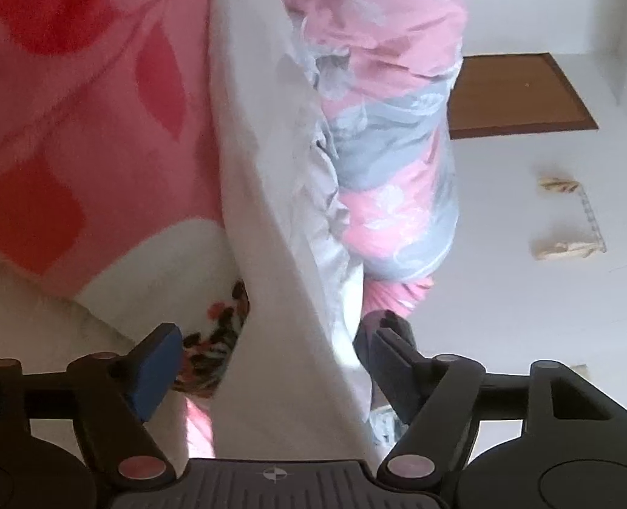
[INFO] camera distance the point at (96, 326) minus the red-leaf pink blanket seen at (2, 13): 10 centimeters.
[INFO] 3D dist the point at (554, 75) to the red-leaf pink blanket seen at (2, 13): 332 centimeters.
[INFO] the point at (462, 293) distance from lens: 198 centimeters.
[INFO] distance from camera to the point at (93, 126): 14 centimeters.
